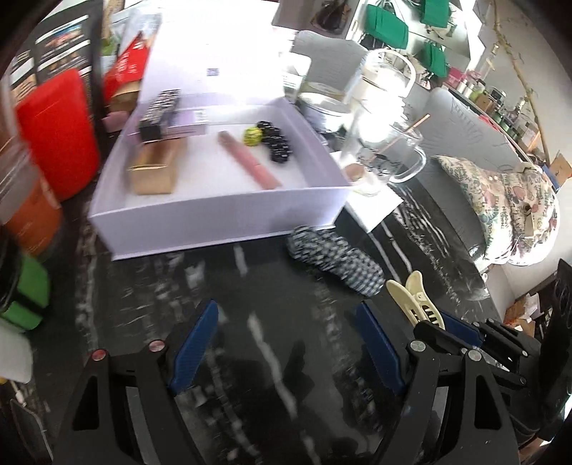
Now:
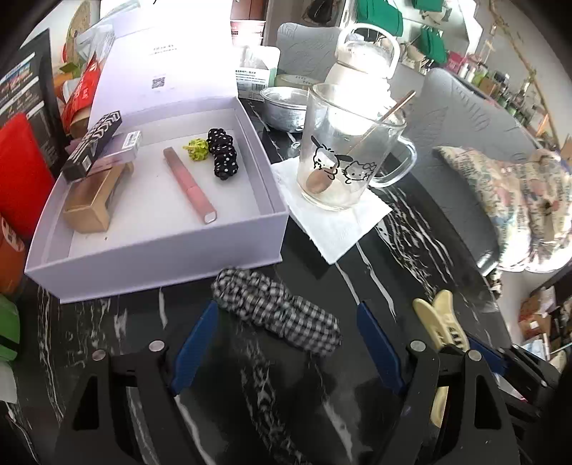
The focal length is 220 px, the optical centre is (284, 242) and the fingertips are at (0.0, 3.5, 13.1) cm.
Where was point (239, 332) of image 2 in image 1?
[307, 278]
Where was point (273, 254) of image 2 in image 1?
[331, 221]
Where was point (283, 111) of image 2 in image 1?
[319, 114]
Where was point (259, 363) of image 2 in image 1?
[325, 301]
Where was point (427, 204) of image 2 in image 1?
[428, 200]
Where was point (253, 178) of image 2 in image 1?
[306, 163]
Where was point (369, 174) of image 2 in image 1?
[394, 170]
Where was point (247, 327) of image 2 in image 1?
[314, 273]
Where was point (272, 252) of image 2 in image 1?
[330, 219]
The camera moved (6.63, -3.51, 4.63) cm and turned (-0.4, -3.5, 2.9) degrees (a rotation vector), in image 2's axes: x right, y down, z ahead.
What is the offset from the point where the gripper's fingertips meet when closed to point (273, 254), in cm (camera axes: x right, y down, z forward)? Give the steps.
Same point in image 1: (331, 221)
Lens distortion: small
Without the rotation = (331, 221) rotated by (0.4, 3.5, -2.9) degrees = (344, 216)
Disparity in x = 344 - 273 = 71 px
Pixels from centre = 344 - 284 = 60 px
Depth = (focal length * move right - pixels from centre * move ahead) / disparity = (220 * 6.63 - 60 * 4.63) / 71 = (1458.6 - 277.8) / 71 = 1180.8 / 71 = 16.6 cm
Right of the camera = (x - centre x) * depth / focal length = (273 - 284) * 16.6 / 220 = -0.8 cm
Down from the camera = (y - centre y) * depth / focal length = (254 - 242) * 16.6 / 220 = 0.9 cm
From the fingertips = (right, down, depth) - fingertips = (-0.8, 0.9, 16.6) - (0.0, 3.5, 13.1) = (-0.8, -2.6, 3.5) cm
Between the fingers? no
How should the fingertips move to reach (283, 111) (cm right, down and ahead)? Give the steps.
Same point in image 1: (319, 114)
Lens distortion: too large to triangulate
Depth by eye: about 25.8 cm
Right of the camera: about -0.2 cm
Down from the camera: about -17.6 cm
From the fingertips = (right, down, depth) - fingertips = (-0.2, -17.6, 25.8) - (0.0, 3.5, 13.1) = (-0.2, -21.1, 12.7) cm
Between the fingers? no
